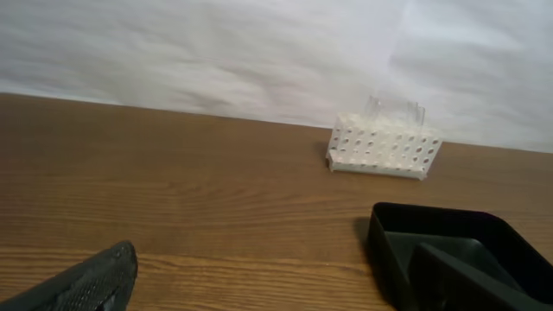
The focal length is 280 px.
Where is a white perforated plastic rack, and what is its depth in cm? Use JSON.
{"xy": [384, 145], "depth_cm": 46.8}
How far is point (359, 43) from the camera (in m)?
0.566
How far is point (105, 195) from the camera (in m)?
0.369
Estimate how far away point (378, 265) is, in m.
0.327
